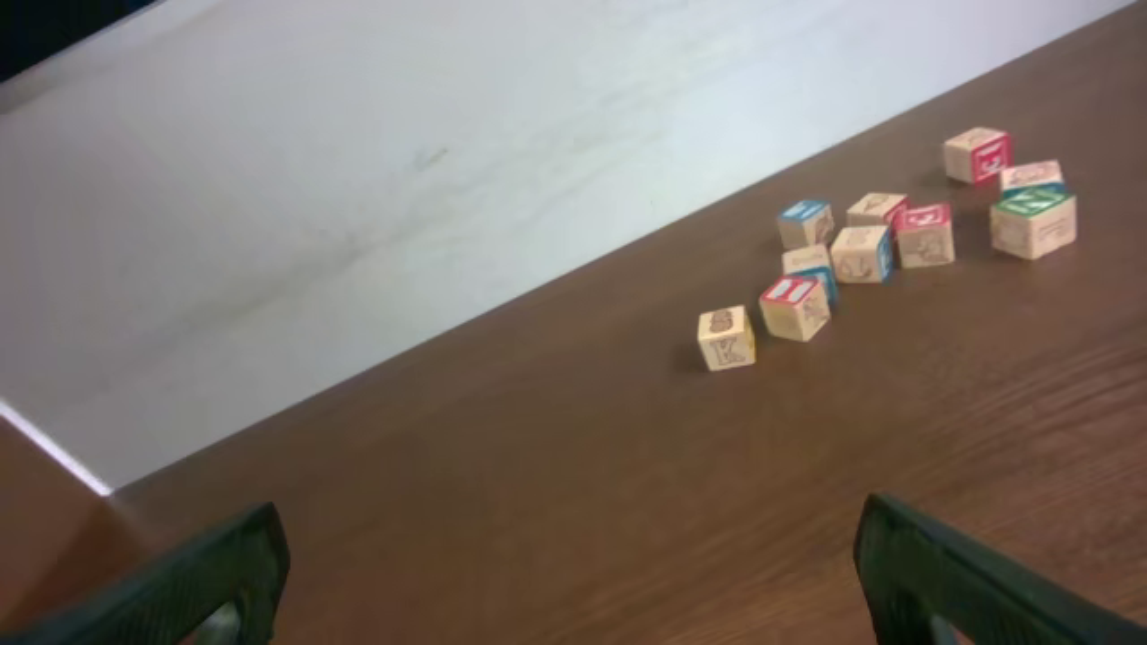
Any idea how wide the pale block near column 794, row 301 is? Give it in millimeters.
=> 44
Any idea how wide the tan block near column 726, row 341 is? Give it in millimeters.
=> 34
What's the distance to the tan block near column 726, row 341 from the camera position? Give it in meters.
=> 0.378
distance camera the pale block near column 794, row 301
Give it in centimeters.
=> 37.1
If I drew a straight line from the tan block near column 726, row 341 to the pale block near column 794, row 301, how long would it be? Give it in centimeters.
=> 5.0
